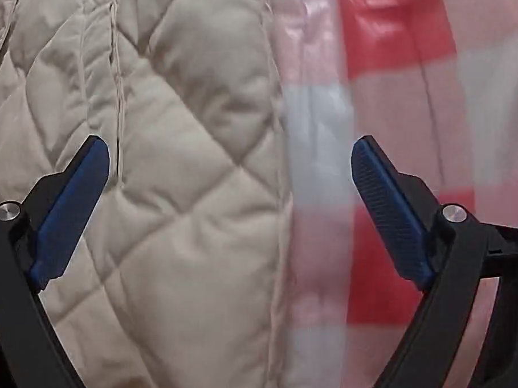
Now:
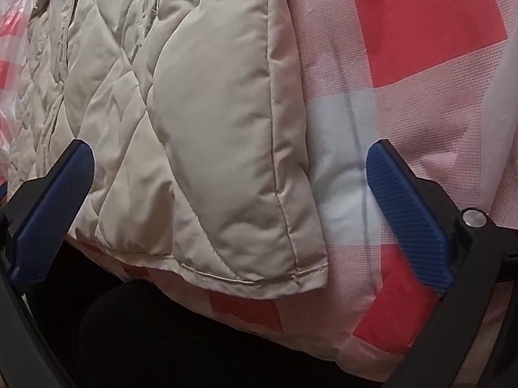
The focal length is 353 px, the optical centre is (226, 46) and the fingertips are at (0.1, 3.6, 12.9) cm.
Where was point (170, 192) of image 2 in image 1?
[146, 386]
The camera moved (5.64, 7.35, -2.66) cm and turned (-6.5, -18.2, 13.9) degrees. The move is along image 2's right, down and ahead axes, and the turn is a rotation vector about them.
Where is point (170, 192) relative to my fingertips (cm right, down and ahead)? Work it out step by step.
In image 1: (146, 386)
Lens distortion: large, but it mostly cancels out here
Corrected for the turn = (146, 386) rotated by (6.5, 18.2, -13.9) degrees = (333, 316)
Parallax in x = 333 - 170 = 163 px
Pixels from centre = 333 - 226 = 107 px
Depth = (focal length × move right - pixels from centre × move ahead) / parallax = (353 × 5.64 - 107 × (-2.66)) / 163 = (1990.92 - (-284.62)) / 163 = 2275.54 / 163 = 14.0 cm
Right of the camera ≈ -2.4 cm
Down from the camera ≈ 6.2 cm
From the fingertips = (right, down, depth) - fingertips = (-2.4, 6.2, 14.0) - (0.1, 3.6, 12.9) = (-2.5, 2.6, 1.1) cm
Would closing now pinch that exact spot? no
